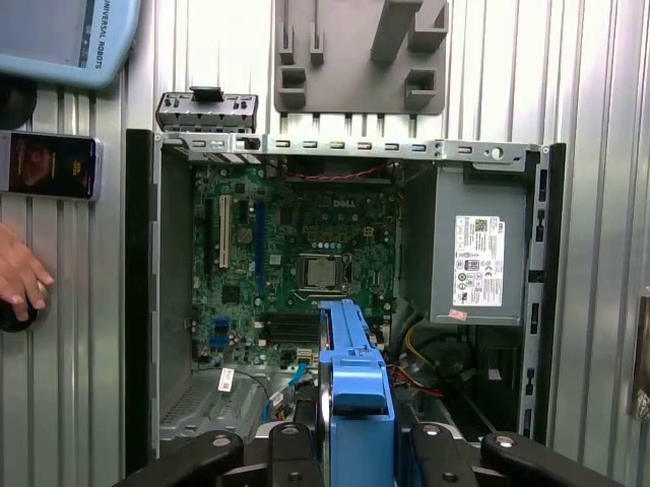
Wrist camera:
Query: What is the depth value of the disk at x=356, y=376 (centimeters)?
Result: The disk at x=356, y=376 sits about 13.3 cm away.
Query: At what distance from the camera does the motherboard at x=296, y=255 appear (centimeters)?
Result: Somewhere near 48.4 cm.
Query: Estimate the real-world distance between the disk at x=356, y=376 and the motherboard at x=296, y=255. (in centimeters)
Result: Straight line: 35.5 cm.
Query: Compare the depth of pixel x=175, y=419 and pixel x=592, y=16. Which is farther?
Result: Farther: pixel x=592, y=16
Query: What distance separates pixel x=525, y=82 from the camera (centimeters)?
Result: I'd say 49.1 cm.
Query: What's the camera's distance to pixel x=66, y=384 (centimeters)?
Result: Depth: 51.4 cm.
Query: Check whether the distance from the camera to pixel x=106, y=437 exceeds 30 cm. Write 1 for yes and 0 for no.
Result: 1
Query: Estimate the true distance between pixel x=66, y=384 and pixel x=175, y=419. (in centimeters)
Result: They're about 23.1 cm apart.
